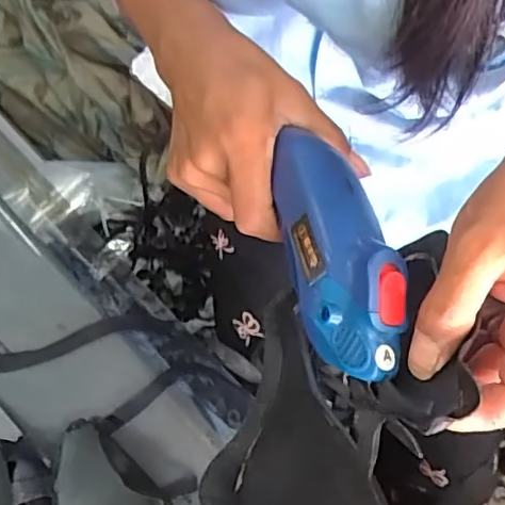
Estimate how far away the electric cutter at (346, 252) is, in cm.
26.3
